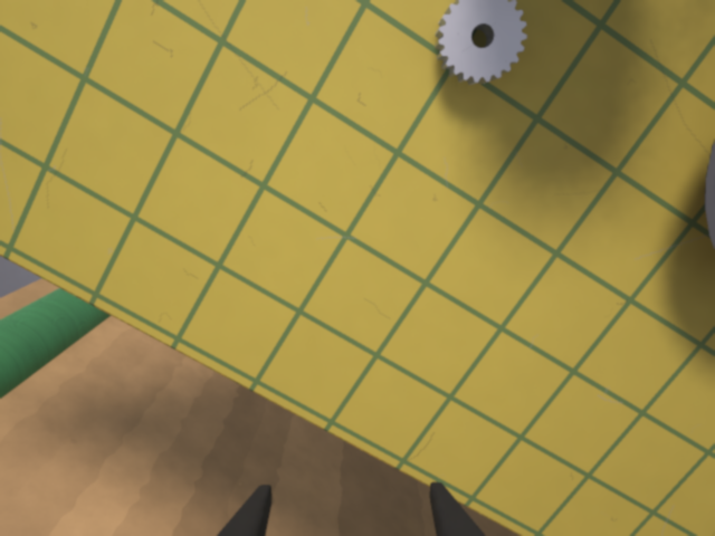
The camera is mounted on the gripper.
The camera is separated from the gear located at (496, 32) by 21.0 cm.
Relative to the camera, the spot at (458, 78) sits at a depth of 22.6 cm.
The direct distance between the gear located at (496, 32) and the spot at (511, 154) works out to 5.3 cm.
